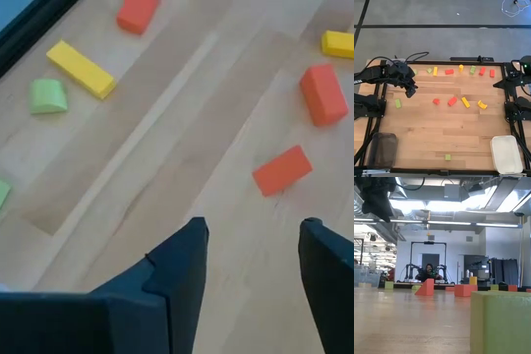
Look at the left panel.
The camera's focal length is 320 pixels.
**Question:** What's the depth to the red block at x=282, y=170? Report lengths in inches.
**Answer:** Approximately 12.8 in.

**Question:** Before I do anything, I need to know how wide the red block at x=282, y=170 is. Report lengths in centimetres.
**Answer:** Something like 3.1 cm.

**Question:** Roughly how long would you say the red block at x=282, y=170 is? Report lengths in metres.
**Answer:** I'd say 0.058 m.

